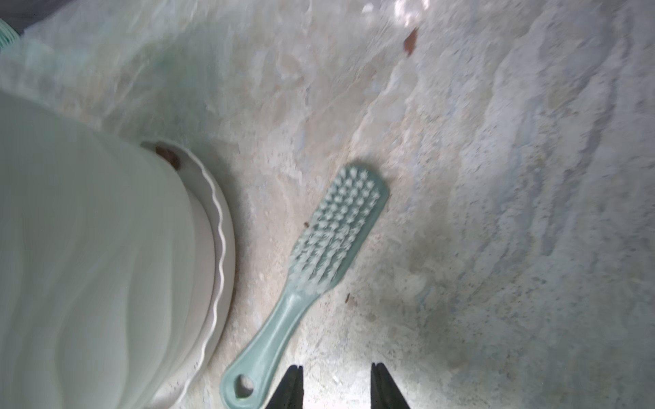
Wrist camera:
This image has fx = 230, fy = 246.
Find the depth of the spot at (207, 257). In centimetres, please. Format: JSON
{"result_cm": 16.8}

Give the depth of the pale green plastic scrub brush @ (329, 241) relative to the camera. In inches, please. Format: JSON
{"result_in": 5.5}

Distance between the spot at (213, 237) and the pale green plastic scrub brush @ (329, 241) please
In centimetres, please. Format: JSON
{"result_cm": 9.5}

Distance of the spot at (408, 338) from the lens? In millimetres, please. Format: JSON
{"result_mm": 126}

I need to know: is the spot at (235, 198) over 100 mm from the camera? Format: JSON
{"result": true}

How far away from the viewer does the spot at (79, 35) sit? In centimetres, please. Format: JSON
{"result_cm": 26.0}

